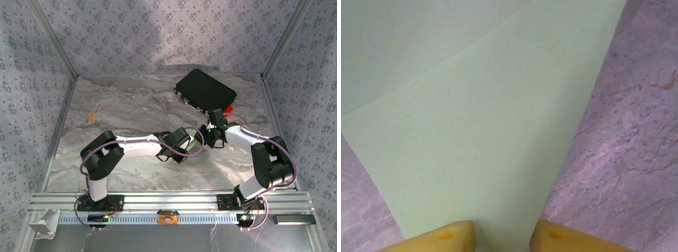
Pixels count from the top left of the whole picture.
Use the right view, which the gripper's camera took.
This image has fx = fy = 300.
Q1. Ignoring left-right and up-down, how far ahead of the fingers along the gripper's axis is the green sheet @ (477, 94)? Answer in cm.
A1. 2.6

